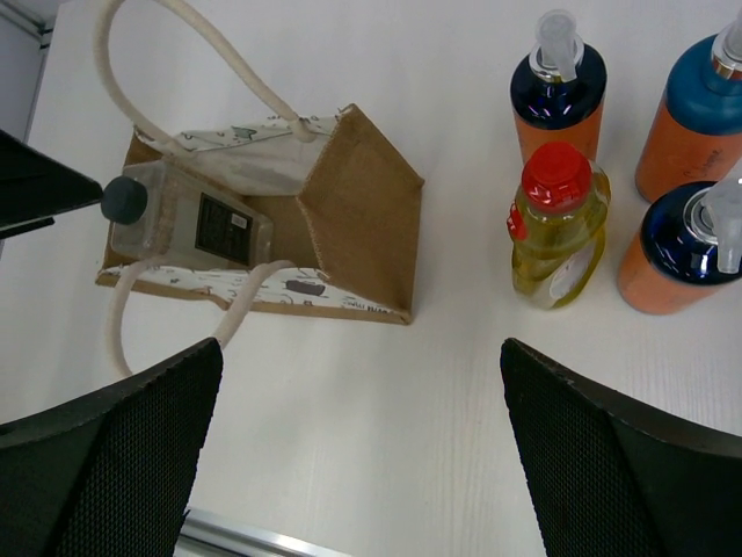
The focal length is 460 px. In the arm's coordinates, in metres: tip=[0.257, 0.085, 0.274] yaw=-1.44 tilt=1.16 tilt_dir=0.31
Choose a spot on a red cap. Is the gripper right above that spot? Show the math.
Red cap: at (558, 174)
Spot straight below the gripper: (482, 376)
Error right in the picture ≈ 0.067 m
Error up in the picture ≈ 0.074 m
Picture right, in the arm's axes = (cos(yaw), sin(yaw)) = (cos(-1.44), sin(-1.44)) = (0.130, -0.991)
Picture up, in the arm's axes = (-sin(yaw), cos(yaw)) = (0.991, 0.130)
Move = error right * picture right + error up * picture up = 0.067 * (0.130, -0.991) + 0.074 * (0.991, 0.130) = (0.082, -0.057) m
New position = tip + move = (0.257, 0.085) + (0.082, -0.057) = (0.339, 0.028) m
Distance to move = sqrt(0.082^2 + (-0.057)^2) = 0.100 m
Lined up (within 0.02 m)? 0.100 >= 0.02, so no
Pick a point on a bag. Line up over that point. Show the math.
Bag: at (339, 192)
Spot straight below the gripper: (482, 376)
Error right in the picture ≈ -0.075 m
Error up in the picture ≈ 0.126 m
Picture right, in the arm's axes = (cos(yaw), sin(yaw)) = (cos(-1.44), sin(-1.44)) = (0.130, -0.991)
Picture up, in the arm's axes = (-sin(yaw), cos(yaw)) = (0.991, 0.130)
Move = error right * picture right + error up * picture up = -0.075 * (0.130, -0.991) + 0.126 * (0.991, 0.130) = (0.115, 0.091) m
New position = tip + move = (0.257, 0.085) + (0.115, 0.091) = (0.372, 0.176) m
Distance to move = sqrt(0.115^2 + 0.091^2) = 0.147 m
Already lined up (within 0.02 m)? 0.147 >= 0.02, so no
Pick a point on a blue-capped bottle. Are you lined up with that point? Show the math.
Blue-capped bottle: at (570, 116)
Spot straight below the gripper: (482, 376)
Error right in the picture ≈ 0.080 m
Error up in the picture ≈ 0.143 m
Picture right, in the arm's axes = (cos(yaw), sin(yaw)) = (cos(-1.44), sin(-1.44)) = (0.130, -0.991)
Picture up, in the arm's axes = (-sin(yaw), cos(yaw)) = (0.991, 0.130)
Move = error right * picture right + error up * picture up = 0.080 * (0.130, -0.991) + 0.143 * (0.991, 0.130) = (0.152, -0.061) m
New position = tip + move = (0.257, 0.085) + (0.152, -0.061) = (0.409, 0.024) m
Distance to move = sqrt(0.152^2 + (-0.061)^2) = 0.164 m
Lined up (within 0.02 m)? 0.164 >= 0.02, so no
